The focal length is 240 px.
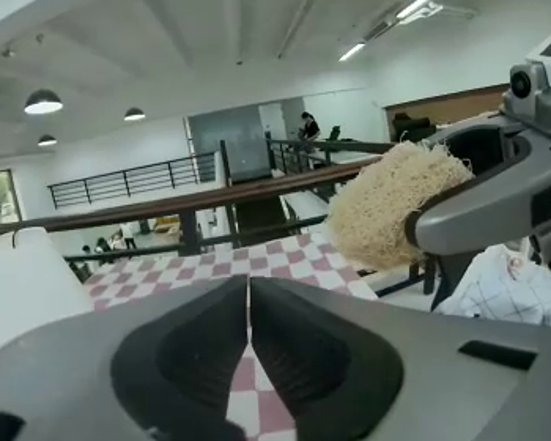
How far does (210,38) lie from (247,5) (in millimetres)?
1298

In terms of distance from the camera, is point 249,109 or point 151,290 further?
point 249,109

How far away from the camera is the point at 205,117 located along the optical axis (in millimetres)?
5750

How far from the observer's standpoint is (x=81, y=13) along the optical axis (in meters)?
1.812

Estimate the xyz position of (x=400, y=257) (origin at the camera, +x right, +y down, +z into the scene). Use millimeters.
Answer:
(69, 22, 130)

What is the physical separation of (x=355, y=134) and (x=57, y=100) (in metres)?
6.944

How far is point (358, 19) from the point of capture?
386.4 centimetres

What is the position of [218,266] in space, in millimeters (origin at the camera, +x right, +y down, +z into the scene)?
(-213, 181, 901)

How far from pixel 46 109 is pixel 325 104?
6.397m

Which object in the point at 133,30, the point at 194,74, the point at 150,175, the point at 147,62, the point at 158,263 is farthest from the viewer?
the point at 150,175

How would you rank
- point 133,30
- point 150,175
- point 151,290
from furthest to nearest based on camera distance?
1. point 150,175
2. point 133,30
3. point 151,290

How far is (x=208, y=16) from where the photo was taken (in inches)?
117.79

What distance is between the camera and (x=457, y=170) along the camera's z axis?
0.110 meters

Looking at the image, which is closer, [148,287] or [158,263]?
[148,287]

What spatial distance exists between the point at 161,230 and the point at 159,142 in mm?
2513

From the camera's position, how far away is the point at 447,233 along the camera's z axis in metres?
0.104

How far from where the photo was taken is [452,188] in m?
0.109

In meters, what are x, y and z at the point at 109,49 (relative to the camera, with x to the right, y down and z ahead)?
(-3.098, -3.062, 3.008)

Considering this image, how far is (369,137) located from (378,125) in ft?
1.726

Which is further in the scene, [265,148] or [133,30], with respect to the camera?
[265,148]

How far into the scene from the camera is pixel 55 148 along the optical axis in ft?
15.881

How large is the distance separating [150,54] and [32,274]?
17.631 ft

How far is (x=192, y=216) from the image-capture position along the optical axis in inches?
41.74
